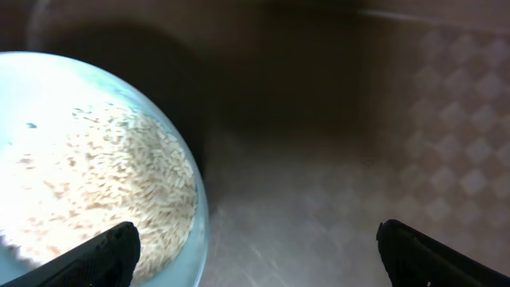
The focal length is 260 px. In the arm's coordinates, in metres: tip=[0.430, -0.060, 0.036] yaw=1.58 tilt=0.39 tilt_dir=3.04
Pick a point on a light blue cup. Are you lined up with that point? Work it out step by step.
Light blue cup: pixel (50, 83)
Where the gripper would land: (251, 201)
Error right in the picture ≈ -0.089 m
Error up in the picture ≈ 0.058 m
Picture right, in the arm's axes = (cos(yaw), sin(yaw)) = (cos(1.58), sin(1.58)) = (-0.009, 1.000)
Picture up, in the arm's axes = (-sin(yaw), cos(yaw)) = (-1.000, -0.009)
Move = error right × picture right + error up × picture up = -0.089 × (-0.009, 1.000) + 0.058 × (-1.000, -0.009) = (-0.057, -0.090) m
New position = tip + move = (0.430, -0.060) + (-0.057, -0.090) = (0.373, -0.150) m
Length of the move = √((-0.057)² + (-0.090)²) = 0.107 m
Lined up (within 0.02 m)? 0.107 ≥ 0.02, so no
